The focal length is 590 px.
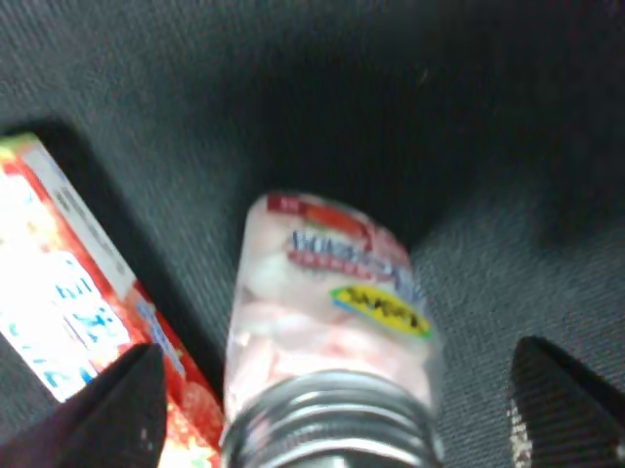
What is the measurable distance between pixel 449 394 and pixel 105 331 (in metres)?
0.096

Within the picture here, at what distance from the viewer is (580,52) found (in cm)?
13.4

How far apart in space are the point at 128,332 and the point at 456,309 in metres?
0.085

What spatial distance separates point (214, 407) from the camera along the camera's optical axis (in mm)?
162

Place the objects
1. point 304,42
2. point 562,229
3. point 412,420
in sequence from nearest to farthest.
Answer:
point 412,420 < point 304,42 < point 562,229

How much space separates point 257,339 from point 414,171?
0.068m

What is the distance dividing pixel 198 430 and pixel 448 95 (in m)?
0.104

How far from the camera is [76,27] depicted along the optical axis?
0.422 feet

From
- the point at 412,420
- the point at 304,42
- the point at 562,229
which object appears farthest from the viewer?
the point at 562,229

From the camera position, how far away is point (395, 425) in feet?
0.256

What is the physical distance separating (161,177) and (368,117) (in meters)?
0.051

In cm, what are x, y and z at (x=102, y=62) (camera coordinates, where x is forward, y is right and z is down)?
(13.2, -4.6, -3.7)

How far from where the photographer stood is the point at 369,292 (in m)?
0.105

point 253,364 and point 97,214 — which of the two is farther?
point 97,214

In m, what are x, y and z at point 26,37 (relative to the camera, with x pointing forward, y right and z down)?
(0.129, -0.061, -0.042)

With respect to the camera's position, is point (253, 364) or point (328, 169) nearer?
point (253, 364)

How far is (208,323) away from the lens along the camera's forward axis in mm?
160

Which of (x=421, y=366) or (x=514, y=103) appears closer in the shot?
(x=421, y=366)

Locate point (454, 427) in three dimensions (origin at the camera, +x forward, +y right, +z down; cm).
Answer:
(17.7, 4.2, 5.8)

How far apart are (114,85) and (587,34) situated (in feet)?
0.347

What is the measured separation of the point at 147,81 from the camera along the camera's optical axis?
13.4 centimetres

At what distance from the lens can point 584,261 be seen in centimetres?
15.6

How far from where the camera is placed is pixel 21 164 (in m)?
0.125
